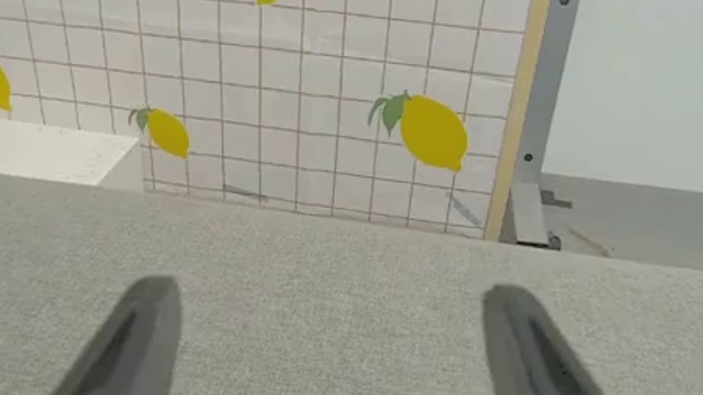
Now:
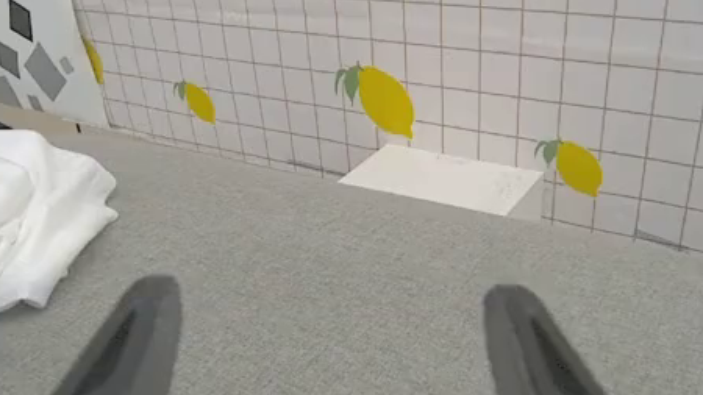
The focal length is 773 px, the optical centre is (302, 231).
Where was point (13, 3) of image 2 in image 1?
out of view
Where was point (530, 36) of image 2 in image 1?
[108, 12]
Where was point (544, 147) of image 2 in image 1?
[136, 115]
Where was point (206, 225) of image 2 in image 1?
out of view
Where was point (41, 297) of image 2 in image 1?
out of view
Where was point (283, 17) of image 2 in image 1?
out of view
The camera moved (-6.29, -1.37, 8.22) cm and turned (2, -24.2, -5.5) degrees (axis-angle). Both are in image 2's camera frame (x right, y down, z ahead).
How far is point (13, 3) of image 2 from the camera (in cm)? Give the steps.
Same point in image 1: out of view, so can't triangulate
Depth by eye ≈ 138.3 cm
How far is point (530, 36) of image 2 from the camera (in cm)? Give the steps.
Same point in image 1: (108, 12)
Lens distortion: small
Corrected for the turn = (108, 12) rotated by (-2, 24.2, 5.5) degrees = (460, 42)
Shift in x = 460 - 530 = -70 px
Pixels from centre = 460 - 302 = 158 px
Depth = (focal length · move right - pixels from centre · move ahead) / shift = (773 · (-6.29) - 158 · 8.22) / (-70) = (-4862.17 - 1298.76) / (-70) = -6160.93 / (-70) = 88.0 cm
